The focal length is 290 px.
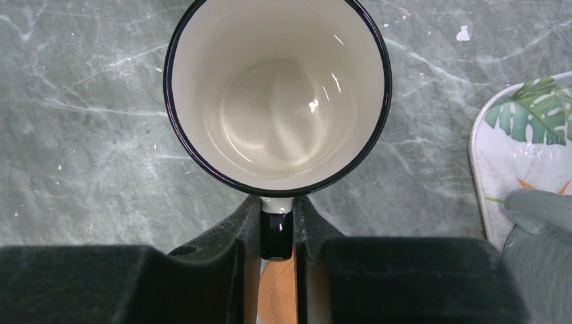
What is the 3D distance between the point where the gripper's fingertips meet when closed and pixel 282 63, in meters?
0.081

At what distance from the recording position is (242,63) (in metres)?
0.162

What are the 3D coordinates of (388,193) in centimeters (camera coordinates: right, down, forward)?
(7.4, 2.5, 22.3)

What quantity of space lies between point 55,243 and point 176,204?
0.089 meters

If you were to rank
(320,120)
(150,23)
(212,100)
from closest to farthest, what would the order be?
(212,100) < (320,120) < (150,23)

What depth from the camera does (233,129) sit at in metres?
0.181

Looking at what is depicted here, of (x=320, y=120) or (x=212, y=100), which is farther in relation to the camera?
(x=320, y=120)

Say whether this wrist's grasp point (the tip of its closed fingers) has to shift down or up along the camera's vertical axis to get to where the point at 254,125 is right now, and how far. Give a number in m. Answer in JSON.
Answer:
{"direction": "up", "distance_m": 0.041}

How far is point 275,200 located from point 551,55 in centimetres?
25.7

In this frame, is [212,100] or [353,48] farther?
[212,100]

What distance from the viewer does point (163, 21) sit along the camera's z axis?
210 millimetres

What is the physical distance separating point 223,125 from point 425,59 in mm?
162

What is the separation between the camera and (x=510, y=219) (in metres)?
0.225

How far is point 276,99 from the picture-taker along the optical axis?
190 millimetres

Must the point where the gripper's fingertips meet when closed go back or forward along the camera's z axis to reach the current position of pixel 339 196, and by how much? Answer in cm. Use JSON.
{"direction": "forward", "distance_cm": 7.1}

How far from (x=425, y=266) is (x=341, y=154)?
0.109 meters

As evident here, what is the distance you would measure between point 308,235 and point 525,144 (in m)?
0.227

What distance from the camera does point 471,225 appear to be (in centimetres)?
22.8

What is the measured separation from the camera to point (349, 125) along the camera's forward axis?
5.95 inches

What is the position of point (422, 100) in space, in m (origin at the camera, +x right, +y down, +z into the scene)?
(0.101, -0.046, 0.223)

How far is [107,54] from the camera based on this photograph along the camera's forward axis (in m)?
0.207

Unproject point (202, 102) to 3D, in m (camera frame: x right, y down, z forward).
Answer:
(-0.044, -0.028, 0.143)

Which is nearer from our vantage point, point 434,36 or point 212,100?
point 212,100

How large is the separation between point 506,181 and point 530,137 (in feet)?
0.130

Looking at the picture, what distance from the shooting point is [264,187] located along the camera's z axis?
122 millimetres

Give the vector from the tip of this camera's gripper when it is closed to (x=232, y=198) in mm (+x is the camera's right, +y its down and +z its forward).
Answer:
(-38, 9, 66)

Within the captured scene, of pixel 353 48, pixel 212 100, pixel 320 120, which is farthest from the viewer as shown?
pixel 320 120
